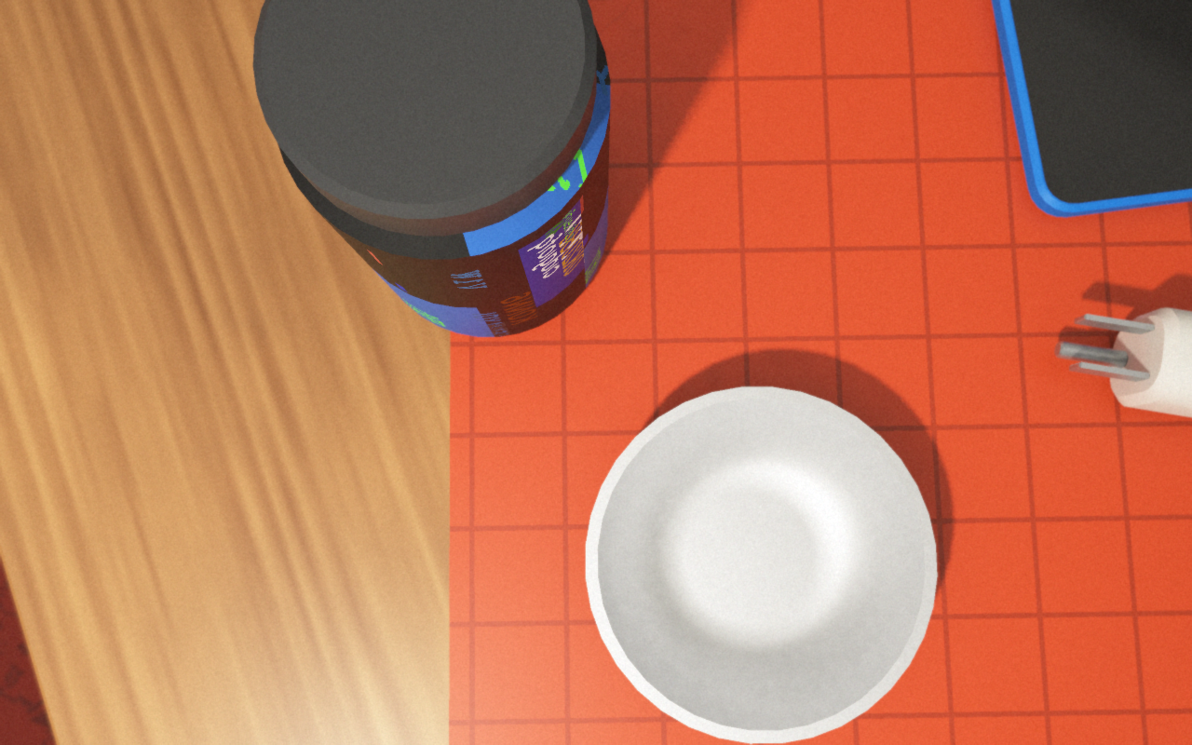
Input: Compute the depth of the point at x=465, y=212 in camera coordinates. In centimeters, please. Tell me briefly.
Output: I'd say 17.2 cm.
Input: Distance of the bowl @ x=761, y=564 from camera < 60 cm?
Output: Yes.
Input: More than 14 cm between the camera and the charger @ x=1144, y=358?
Output: Yes.
Input: I'm trying to figure out if the jar @ x=449, y=145 or the point at x=425, y=461 is closer to the camera. Which? Tell me briefly.
Output: The jar @ x=449, y=145, it seems.
Input: How distant is the charger @ x=1144, y=358 from the jar @ x=449, y=145? In centimeters, please. Tell me briefly.
Output: Roughly 19.3 cm in a straight line.
